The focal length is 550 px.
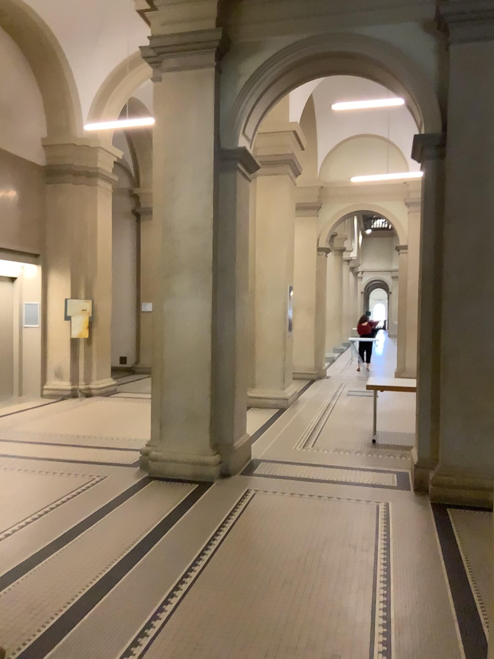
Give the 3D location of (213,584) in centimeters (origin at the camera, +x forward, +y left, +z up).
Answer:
(323, 19, -154)

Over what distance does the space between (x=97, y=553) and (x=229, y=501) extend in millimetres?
1268

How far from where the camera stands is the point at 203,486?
4.93m

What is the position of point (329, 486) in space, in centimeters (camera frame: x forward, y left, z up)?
(492, -75, -147)

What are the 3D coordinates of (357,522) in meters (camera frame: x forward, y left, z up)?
(4.18, -0.85, -1.52)

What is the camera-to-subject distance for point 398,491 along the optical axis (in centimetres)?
483

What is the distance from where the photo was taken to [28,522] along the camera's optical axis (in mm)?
4074

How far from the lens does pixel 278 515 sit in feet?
14.2

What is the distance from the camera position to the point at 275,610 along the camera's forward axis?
296cm

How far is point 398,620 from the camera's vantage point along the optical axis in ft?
9.48

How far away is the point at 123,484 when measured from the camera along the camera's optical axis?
495cm

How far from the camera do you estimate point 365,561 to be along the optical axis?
3553mm

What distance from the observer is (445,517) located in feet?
14.0

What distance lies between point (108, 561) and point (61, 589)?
403 millimetres
